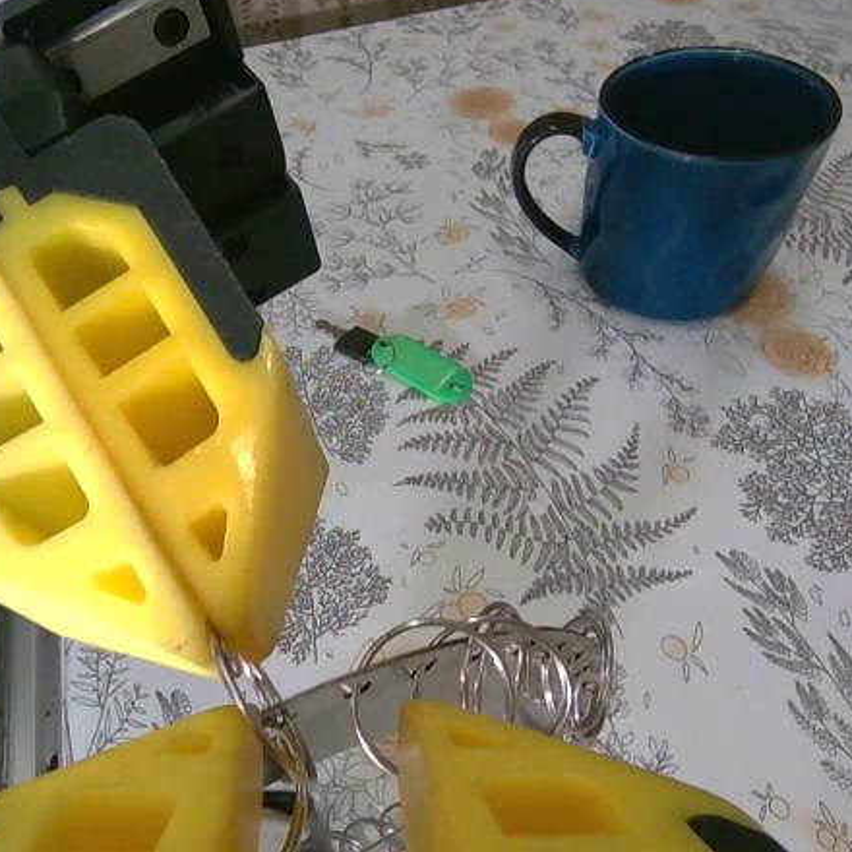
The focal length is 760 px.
Q1. For a 10 in opening, is the blue mug narrow enough?
A1. Yep

Q2. closer one? the blue mug / the green key
A2. The blue mug

